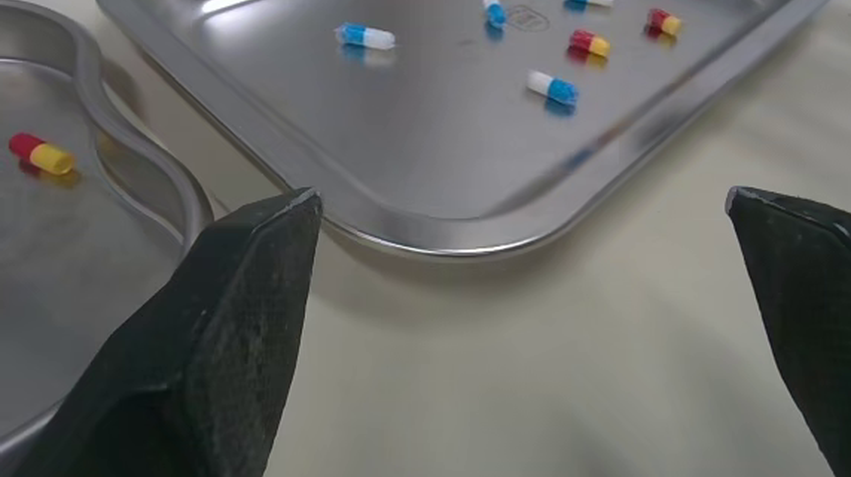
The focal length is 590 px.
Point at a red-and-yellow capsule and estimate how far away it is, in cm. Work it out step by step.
Position in the image: (45, 156)
Edges: (10, 140), (72, 169)
Size in the image = √((72 - 10)² + (169 - 140)²) = 68 px
True size ≈ 2.0 cm
Distance from the camera = focal length · true size / size in the image = 590 · 2.0 / 68 = 17.4 cm
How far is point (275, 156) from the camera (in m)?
0.152
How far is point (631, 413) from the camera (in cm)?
13.7
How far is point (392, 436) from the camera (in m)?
0.127
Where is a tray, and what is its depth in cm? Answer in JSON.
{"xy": [432, 153], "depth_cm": 19.6}
